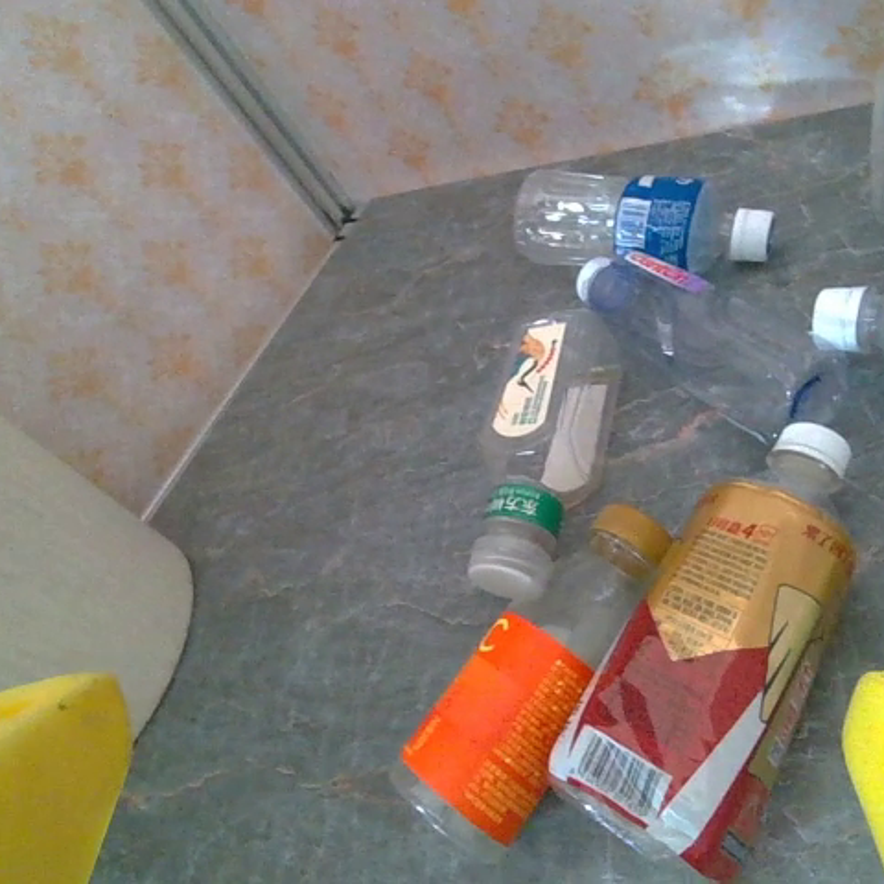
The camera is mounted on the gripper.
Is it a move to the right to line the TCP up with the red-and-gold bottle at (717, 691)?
Yes.
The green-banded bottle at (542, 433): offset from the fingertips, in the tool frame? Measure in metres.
0.029 m right, then 0.088 m down, then 0.263 m forward.
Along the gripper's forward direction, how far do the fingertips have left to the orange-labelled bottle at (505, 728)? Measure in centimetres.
13.7 cm.
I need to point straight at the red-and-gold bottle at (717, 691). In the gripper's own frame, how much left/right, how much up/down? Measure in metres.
0.080 m right, then 0.115 m down.
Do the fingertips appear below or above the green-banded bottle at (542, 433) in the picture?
Below.
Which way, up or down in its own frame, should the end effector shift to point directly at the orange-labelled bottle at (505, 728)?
Down.
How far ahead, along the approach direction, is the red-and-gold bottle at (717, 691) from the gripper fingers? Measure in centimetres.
11.6 cm.
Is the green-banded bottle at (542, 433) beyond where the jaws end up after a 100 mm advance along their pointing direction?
Yes.
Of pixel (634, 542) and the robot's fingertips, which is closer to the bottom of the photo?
The robot's fingertips.
